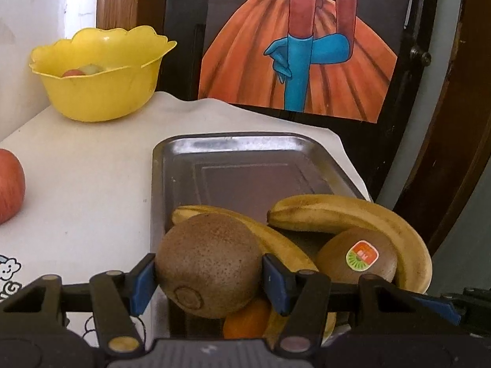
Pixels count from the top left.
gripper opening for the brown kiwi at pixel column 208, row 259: 0.049 m
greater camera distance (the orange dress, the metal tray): the orange dress
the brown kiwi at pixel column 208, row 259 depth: 0.123 m
